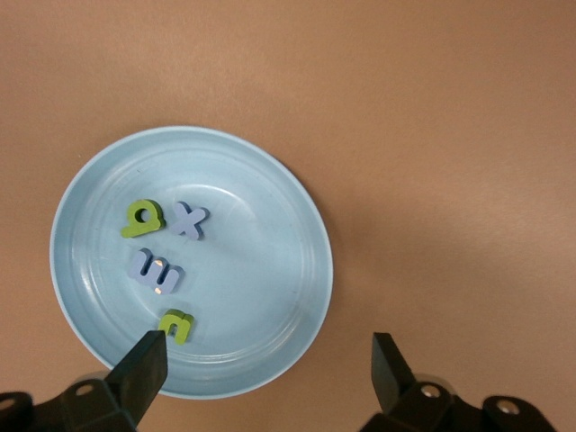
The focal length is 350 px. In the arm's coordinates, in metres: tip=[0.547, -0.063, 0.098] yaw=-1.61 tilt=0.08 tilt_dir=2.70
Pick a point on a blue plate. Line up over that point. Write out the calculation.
Blue plate: pixel (255, 285)
Going straight down, the gripper lands at: (281, 281)
Gap right in the picture ~ -0.020 m
Gap up in the picture ~ -0.004 m
Picture right, in the arm's axes = (cos(yaw), sin(yaw)) = (cos(-1.61), sin(-1.61)) = (-0.039, -0.999)
Picture up, in the arm's axes = (-sin(yaw), cos(yaw)) = (0.999, -0.039)
Move = gap right * picture right + gap up * picture up = -0.020 * (-0.039, -0.999) + (-0.004) * (0.999, -0.039) = (-0.003, 0.020) m
Goal = tip + move = (0.547, -0.063) + (-0.003, 0.020) = (0.544, -0.043) m
Distance to move = sqrt((-0.003)**2 + 0.020**2) = 0.02022 m
Lined up to begin with (within 0.02 m)? 0.02022 >= 0.02, so no
